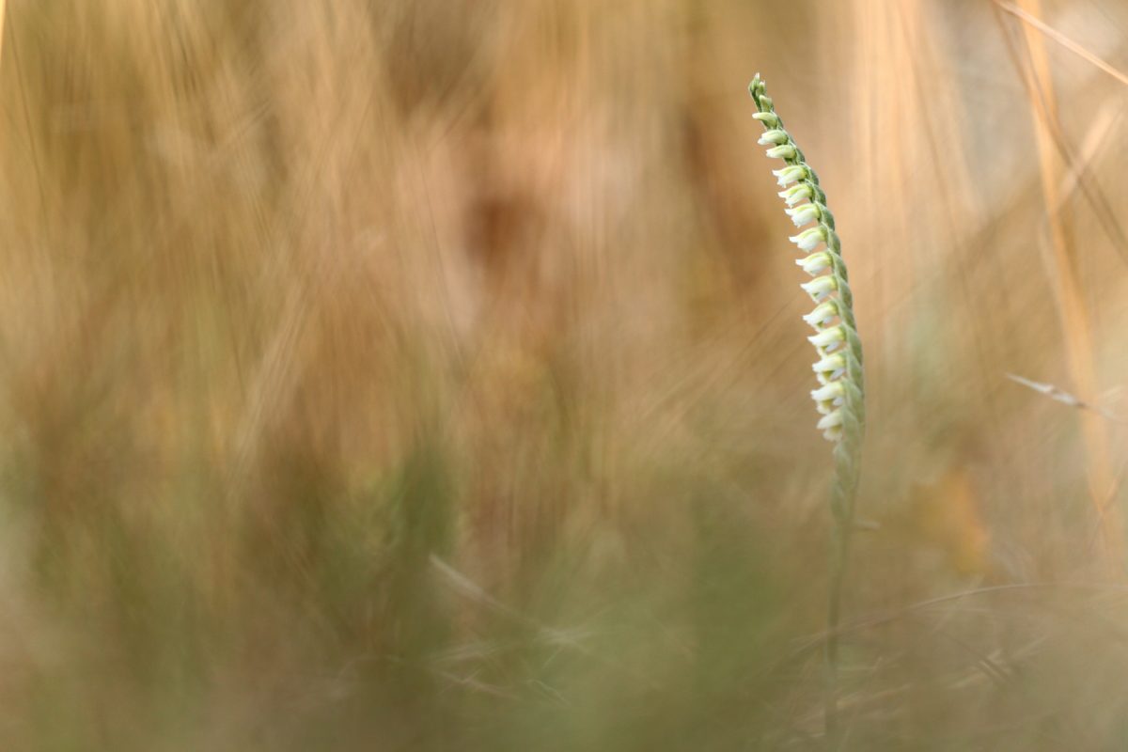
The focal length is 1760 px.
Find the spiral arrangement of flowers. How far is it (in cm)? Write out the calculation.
Location: (829, 349)
Endpoints: (757, 73), (838, 736)
Apparent size = sqrt((838 - 757)^2 + (736 - 73)^2) = 668 px
Actual size ≈ 14.5 cm
Distance = focal length * actual size / apparent size = 1760 * 14.5 / 668 = 38.2 cm
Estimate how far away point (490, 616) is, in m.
0.491
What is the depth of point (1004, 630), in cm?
46.3
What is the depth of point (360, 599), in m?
0.484
